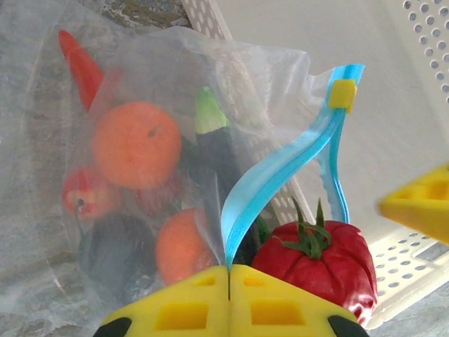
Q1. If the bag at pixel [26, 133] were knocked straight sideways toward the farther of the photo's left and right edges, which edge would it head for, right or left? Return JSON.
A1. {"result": "right"}

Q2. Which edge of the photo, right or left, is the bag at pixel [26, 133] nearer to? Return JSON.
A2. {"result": "left"}

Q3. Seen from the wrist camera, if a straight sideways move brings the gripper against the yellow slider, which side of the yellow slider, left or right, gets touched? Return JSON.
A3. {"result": "left"}

